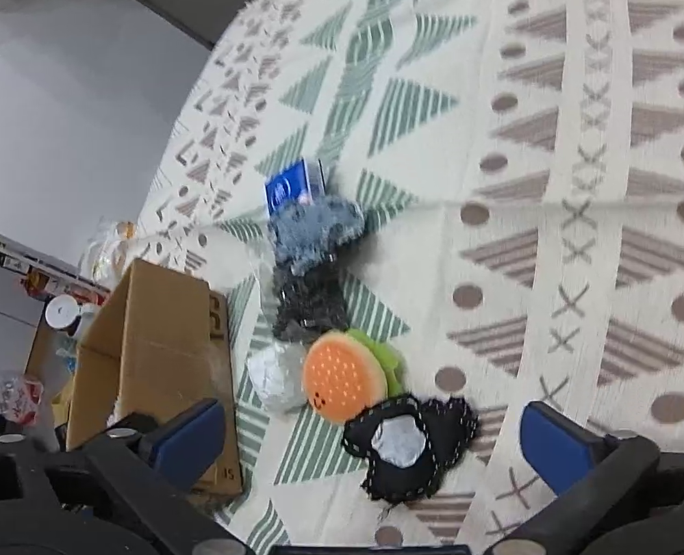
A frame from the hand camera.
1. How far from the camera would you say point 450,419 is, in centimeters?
~24 centimeters
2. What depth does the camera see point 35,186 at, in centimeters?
~134 centimeters
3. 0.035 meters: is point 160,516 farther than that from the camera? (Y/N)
Y
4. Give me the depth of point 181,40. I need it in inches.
~65 inches
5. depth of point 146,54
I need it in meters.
~1.56 meters
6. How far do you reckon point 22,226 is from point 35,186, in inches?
~5 inches
